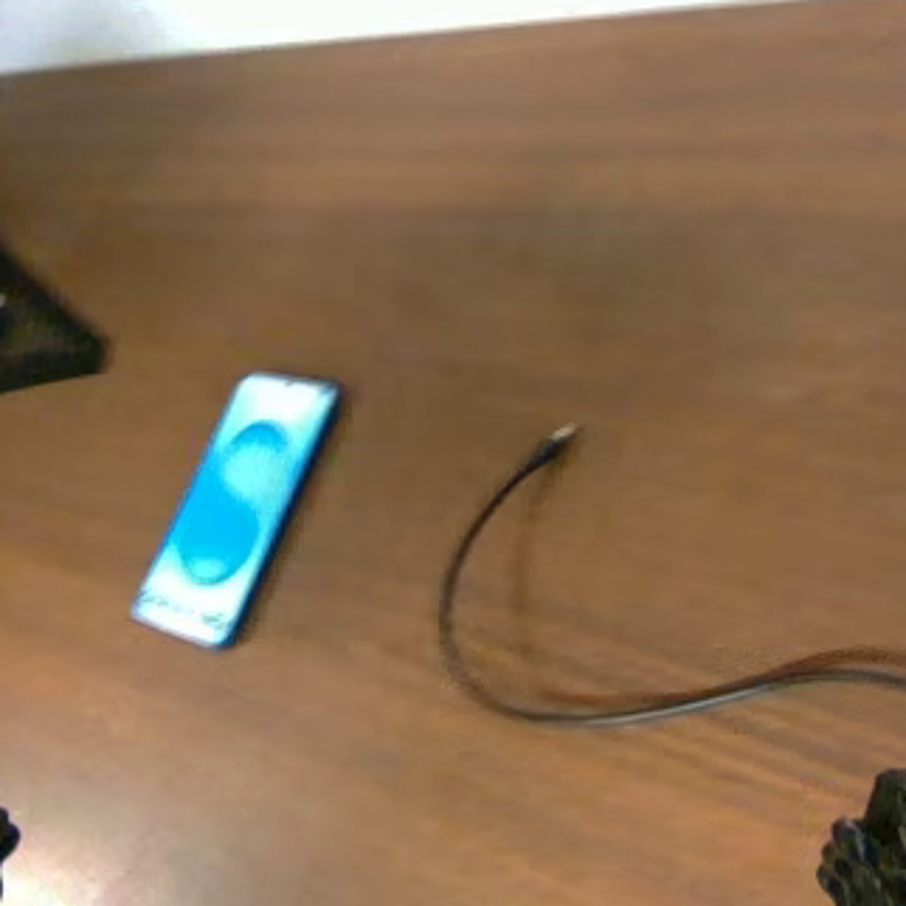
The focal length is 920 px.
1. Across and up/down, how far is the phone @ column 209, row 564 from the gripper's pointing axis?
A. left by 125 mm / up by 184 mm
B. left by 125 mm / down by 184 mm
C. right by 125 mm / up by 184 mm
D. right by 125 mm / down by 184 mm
B.
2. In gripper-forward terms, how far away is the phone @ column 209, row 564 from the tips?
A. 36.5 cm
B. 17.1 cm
A.
